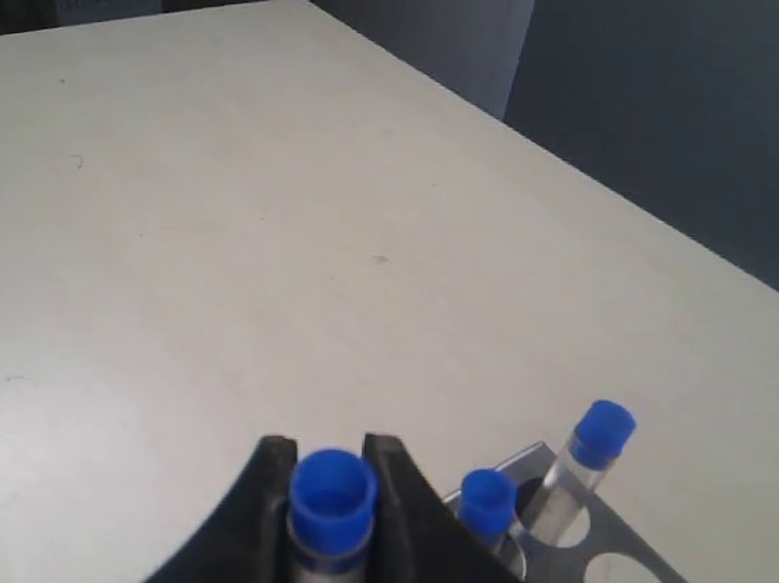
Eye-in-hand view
Please report the distance between the lens and the blue-capped tube near column 595, row 443.
A: 17.4 centimeters B: 24.5 centimeters
A
I'd like the real length of the blue-capped tube near column 595, row 443, please.
A: 9.4 centimeters B: 19.9 centimeters C: 4.4 centimeters
C
